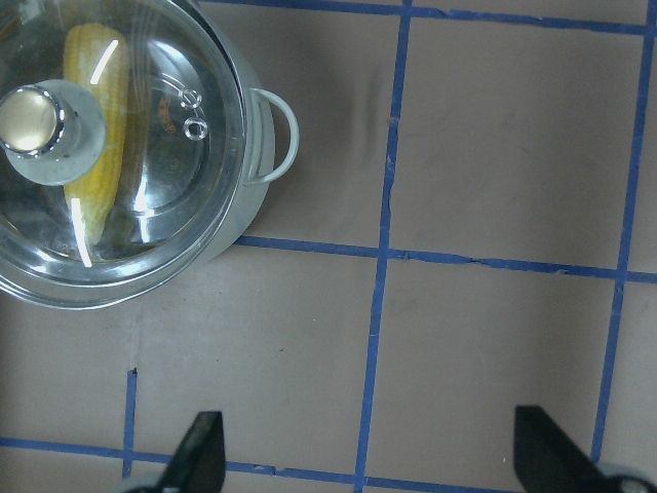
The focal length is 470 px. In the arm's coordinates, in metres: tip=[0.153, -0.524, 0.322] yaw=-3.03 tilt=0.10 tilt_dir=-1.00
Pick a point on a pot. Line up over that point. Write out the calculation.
Pot: at (138, 169)
Where the gripper would land: (358, 301)
Gap right in the image: about -0.188 m
Gap up in the image: about 0.126 m
Image right, in the arm's axes = (cos(yaw), sin(yaw)) = (cos(-3.03), sin(-3.03)) = (-0.994, -0.111)
Image up, in the arm's axes = (-sin(yaw), cos(yaw)) = (0.111, -0.994)
Move = gap right * image right + gap up * image up = -0.188 * (-0.994, -0.111) + 0.126 * (0.111, -0.994) = (0.201, -0.104) m
Target = tip + move = (0.153, -0.524) + (0.201, -0.104) = (0.354, -0.628) m
Distance to move = sqrt(0.201^2 + (-0.104)^2) = 0.226 m
Lined up before moving (within 0.02 m)? 0.226 >= 0.02, so no
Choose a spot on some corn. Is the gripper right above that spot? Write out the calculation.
Corn: at (89, 41)
Where the gripper would land: (358, 301)
Gap right in the image: about -0.213 m
Gap up in the image: about 0.226 m
Image right, in the arm's axes = (cos(yaw), sin(yaw)) = (cos(-3.03), sin(-3.03)) = (-0.994, -0.111)
Image up, in the arm's axes = (-sin(yaw), cos(yaw)) = (0.111, -0.994)
Move = gap right * image right + gap up * image up = -0.213 * (-0.994, -0.111) + 0.226 * (0.111, -0.994) = (0.237, -0.201) m
Target = tip + move = (0.153, -0.524) + (0.237, -0.201) = (0.390, -0.725) m
Distance to move = sqrt(0.237^2 + (-0.201)^2) = 0.311 m
Lined up (within 0.02 m)? 0.311 >= 0.02, so no
